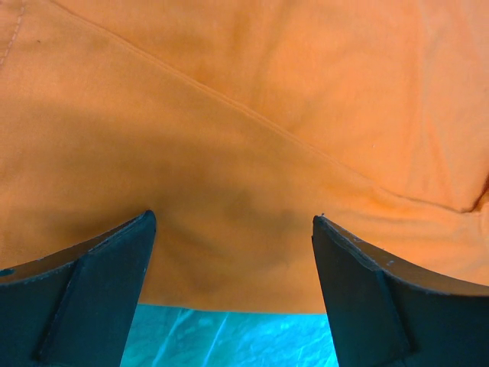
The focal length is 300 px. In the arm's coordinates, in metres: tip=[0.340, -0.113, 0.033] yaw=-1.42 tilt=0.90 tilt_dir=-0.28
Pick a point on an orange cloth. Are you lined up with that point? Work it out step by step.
Orange cloth: at (241, 118)
Where the gripper would land if lowered vertically: (213, 212)
Offset right in the image ≈ 0.016 m
Offset up in the image ≈ 0.053 m
Image right, in the arm's axes = (cos(yaw), sin(yaw)) = (cos(-1.42), sin(-1.42)) = (0.150, -0.989)
Image up, in the arm's axes = (-sin(yaw), cos(yaw)) = (0.989, 0.150)
Move = offset right · image right + offset up · image up = 0.016 · (0.150, -0.989) + 0.053 · (0.989, 0.150) = (0.055, -0.008) m
Goal = tip + move = (0.340, -0.113) + (0.055, -0.008) = (0.395, -0.121) m
Length of the move = √(0.055² + (-0.008)²) = 0.056 m
Lined up (within 0.02 m)? 0.056 ≥ 0.02, so no
